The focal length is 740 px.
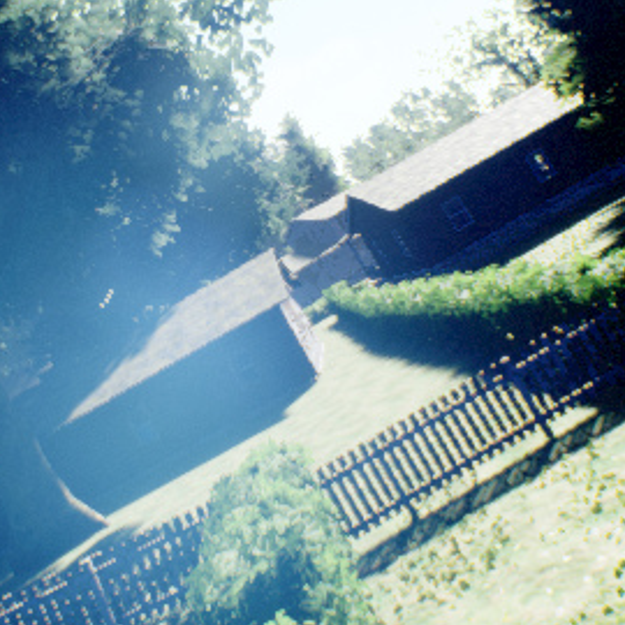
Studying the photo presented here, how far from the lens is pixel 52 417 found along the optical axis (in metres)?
31.8

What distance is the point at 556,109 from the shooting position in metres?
39.0

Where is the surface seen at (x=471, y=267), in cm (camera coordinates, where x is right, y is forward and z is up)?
(771, 3890, 251)

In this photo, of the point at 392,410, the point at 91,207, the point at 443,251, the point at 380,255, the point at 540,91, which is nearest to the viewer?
the point at 392,410

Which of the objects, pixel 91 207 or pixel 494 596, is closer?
pixel 494 596

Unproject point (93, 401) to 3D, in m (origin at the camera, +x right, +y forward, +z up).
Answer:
(-9.32, 30.94, -3.66)

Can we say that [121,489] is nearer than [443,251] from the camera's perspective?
Yes

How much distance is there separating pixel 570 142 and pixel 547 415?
3014 centimetres

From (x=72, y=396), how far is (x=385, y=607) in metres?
25.2

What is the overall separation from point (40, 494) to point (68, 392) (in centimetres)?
851

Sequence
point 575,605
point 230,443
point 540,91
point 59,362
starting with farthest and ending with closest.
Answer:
point 59,362, point 540,91, point 230,443, point 575,605

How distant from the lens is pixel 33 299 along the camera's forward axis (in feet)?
85.2

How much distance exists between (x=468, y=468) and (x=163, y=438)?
69.6 ft

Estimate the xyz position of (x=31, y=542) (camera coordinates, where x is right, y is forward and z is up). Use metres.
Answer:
(-9.65, 25.28, -7.70)

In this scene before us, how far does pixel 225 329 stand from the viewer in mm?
30217

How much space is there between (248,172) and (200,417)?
23.0 meters

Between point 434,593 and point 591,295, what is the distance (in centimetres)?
588

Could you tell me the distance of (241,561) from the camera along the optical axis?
7.39 m

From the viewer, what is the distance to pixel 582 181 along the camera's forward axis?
39.5 meters

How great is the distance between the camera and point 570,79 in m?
37.4

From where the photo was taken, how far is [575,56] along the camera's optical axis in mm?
37352

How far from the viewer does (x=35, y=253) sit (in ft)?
81.8

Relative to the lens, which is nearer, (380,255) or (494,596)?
(494,596)
